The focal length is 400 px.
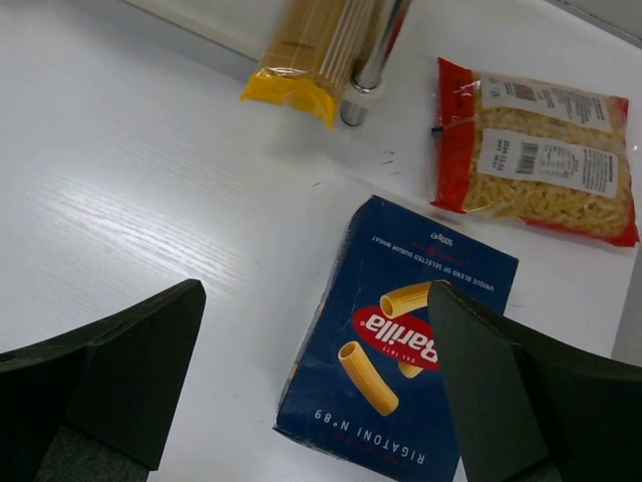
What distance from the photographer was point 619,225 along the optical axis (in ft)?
1.280

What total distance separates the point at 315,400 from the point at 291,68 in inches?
10.07

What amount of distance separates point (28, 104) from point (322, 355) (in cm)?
37.0

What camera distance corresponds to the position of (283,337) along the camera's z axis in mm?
364

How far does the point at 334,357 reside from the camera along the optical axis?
0.301m

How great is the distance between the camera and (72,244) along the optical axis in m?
0.357

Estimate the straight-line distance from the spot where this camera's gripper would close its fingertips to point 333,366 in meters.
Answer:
0.170

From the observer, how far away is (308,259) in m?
0.383

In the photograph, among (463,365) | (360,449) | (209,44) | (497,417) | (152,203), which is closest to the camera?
(497,417)

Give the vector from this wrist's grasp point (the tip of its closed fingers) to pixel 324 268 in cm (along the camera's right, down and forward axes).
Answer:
(0.1, 1.0, 23.4)

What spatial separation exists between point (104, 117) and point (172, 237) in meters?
0.140

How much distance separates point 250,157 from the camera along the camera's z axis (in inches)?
15.63

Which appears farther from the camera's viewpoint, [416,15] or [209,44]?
[416,15]

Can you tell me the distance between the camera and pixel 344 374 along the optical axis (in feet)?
0.982

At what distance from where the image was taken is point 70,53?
395 mm

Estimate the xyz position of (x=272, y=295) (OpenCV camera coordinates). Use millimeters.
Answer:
(-54, 54, 371)

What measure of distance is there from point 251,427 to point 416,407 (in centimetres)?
14.8

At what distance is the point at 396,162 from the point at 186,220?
8.71 inches

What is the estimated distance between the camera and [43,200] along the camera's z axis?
1.188 feet

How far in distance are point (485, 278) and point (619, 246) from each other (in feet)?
0.722

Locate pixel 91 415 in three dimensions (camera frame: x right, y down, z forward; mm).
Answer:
(-49, 37, 80)

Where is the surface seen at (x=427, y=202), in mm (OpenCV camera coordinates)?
(102, -37, 412)

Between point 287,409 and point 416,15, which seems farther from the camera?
point 416,15

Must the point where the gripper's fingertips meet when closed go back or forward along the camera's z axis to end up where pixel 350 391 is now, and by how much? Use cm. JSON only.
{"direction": "forward", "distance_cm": 14.8}

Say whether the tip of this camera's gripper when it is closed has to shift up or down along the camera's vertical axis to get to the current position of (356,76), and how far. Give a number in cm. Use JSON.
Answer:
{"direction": "up", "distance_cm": 16.1}

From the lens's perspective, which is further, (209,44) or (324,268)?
(209,44)

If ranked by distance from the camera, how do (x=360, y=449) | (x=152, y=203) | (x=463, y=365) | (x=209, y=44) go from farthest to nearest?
(x=209, y=44), (x=152, y=203), (x=360, y=449), (x=463, y=365)
